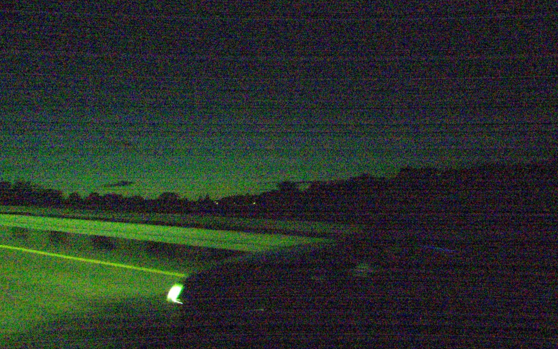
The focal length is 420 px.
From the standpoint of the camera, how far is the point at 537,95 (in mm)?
4977

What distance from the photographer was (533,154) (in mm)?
5015

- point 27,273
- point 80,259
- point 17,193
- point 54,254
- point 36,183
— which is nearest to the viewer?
point 27,273

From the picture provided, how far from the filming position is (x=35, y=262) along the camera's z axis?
28.1 feet

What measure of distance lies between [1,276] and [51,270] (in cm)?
68

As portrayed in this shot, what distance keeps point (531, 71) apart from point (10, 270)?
8.71 meters

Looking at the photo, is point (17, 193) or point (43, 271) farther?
point (17, 193)

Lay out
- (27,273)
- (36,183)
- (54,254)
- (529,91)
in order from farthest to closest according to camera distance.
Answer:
(36,183) → (54,254) → (27,273) → (529,91)

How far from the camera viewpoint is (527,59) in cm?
487

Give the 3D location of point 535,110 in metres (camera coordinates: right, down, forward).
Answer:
(3.35, -0.80, 5.18)

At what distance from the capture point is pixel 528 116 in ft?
15.7

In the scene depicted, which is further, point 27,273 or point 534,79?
point 27,273

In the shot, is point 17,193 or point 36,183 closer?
point 17,193

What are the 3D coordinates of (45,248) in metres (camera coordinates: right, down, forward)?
(-5.16, 1.61, 10.21)

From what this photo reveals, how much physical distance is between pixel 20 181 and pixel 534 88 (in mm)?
80698

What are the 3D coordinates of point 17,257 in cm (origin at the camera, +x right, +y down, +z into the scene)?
(-516, 161, 917)

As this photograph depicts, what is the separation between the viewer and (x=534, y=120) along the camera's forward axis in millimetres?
4934

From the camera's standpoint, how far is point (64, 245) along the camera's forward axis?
35.4 feet

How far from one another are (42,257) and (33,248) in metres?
1.43

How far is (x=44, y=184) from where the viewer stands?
7526cm

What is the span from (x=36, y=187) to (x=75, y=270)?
75.3 metres

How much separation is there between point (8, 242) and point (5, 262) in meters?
3.19

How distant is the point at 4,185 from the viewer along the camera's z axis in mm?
71319
